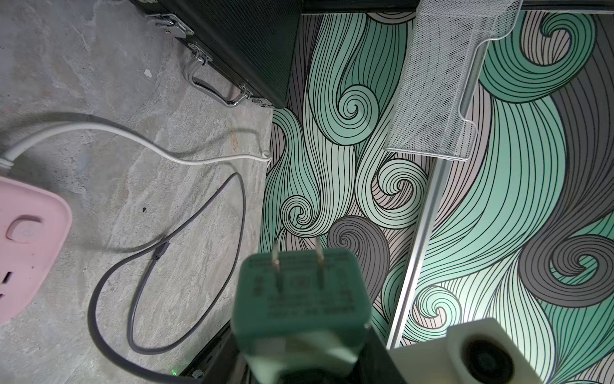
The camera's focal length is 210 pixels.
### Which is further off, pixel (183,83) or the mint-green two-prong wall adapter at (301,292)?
Pixel (183,83).

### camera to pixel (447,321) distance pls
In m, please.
Roughly 0.542 metres.

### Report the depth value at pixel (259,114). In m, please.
Roughly 0.470 metres.

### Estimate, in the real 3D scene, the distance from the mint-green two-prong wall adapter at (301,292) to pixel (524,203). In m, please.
Roughly 0.621 metres.

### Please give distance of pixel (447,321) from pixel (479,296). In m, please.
Roughly 0.095 metres.

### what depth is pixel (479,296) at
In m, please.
Roughly 0.513 metres.

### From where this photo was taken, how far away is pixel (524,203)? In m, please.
Roughly 0.463 metres.

